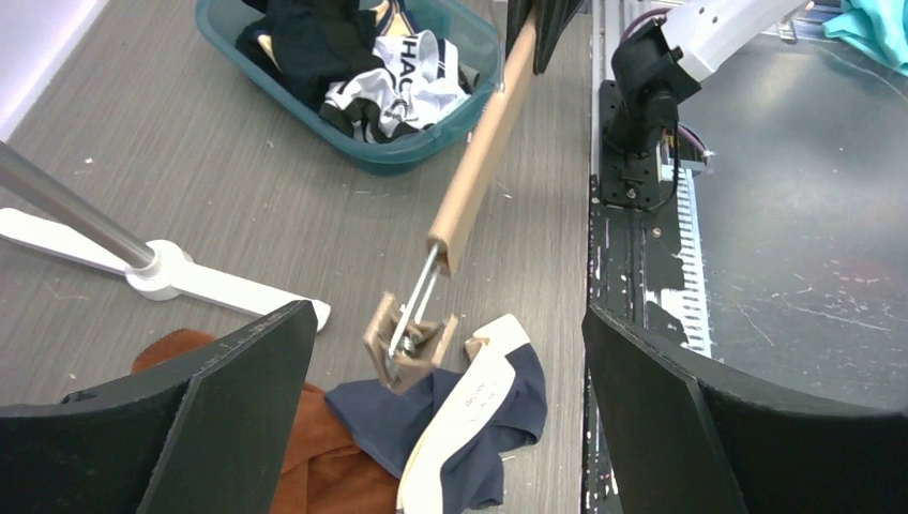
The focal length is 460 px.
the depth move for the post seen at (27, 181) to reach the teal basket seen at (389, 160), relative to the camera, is farther
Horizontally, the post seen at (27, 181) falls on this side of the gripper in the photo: left
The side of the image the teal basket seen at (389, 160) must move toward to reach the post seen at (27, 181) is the left.
